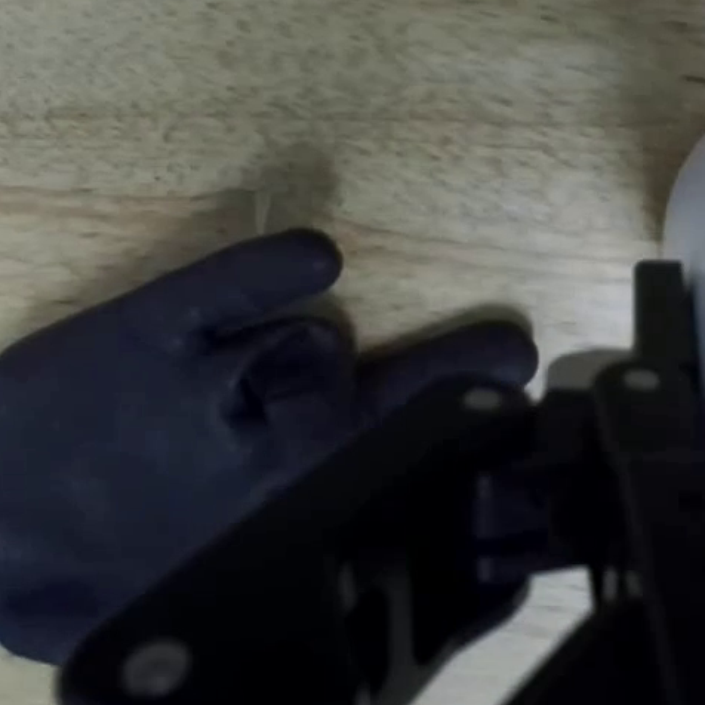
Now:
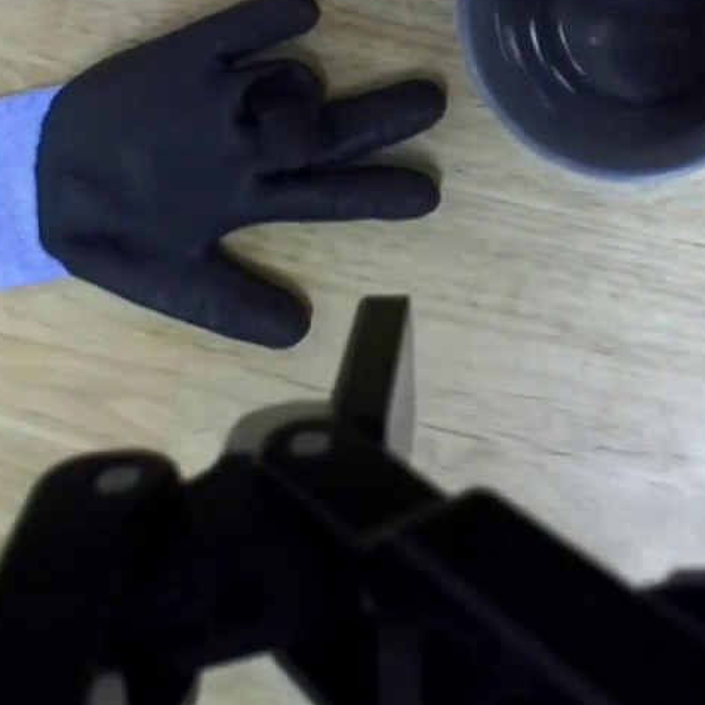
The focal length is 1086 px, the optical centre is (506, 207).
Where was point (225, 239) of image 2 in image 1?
hidden
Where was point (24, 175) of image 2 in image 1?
out of view
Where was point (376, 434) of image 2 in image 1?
on the gripper
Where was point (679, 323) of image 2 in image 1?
out of view
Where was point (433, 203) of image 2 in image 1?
hidden
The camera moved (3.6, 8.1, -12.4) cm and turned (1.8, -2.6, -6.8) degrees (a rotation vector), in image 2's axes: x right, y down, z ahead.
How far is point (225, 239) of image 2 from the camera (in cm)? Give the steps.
In image 1: hidden, so can't triangulate
Depth ≈ 41.2 cm
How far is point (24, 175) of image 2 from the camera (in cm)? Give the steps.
In image 1: out of view, so can't triangulate
Depth ≈ 41.4 cm
